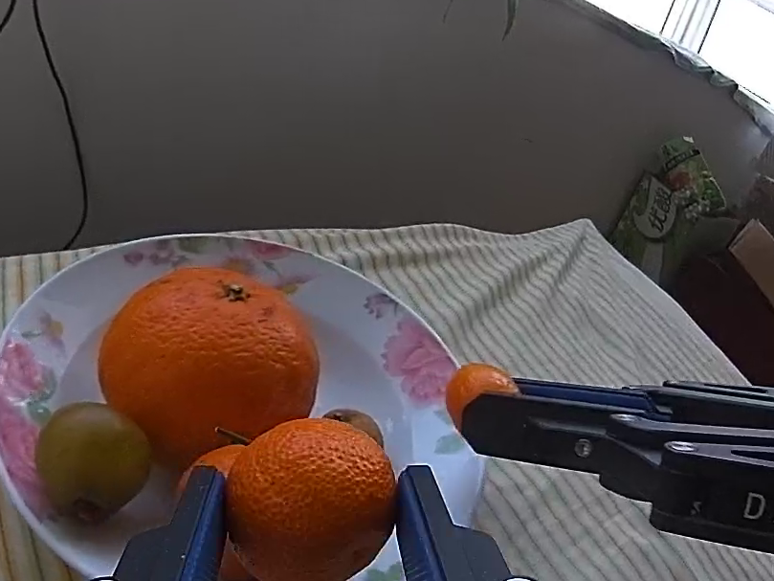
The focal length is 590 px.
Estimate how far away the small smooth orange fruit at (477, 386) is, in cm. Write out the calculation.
Physical size ~ 2.1 cm
Edges: (447, 406), (503, 370)
Size in the image = sqrt((503 - 447)**2 + (406 - 370)**2) = 67 px
Distance = focal length * physical size / size in the image = 590 * 2.1 / 67 = 18.5 cm
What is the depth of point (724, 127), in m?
0.778
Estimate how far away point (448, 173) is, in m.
0.624
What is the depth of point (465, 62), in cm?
53.0
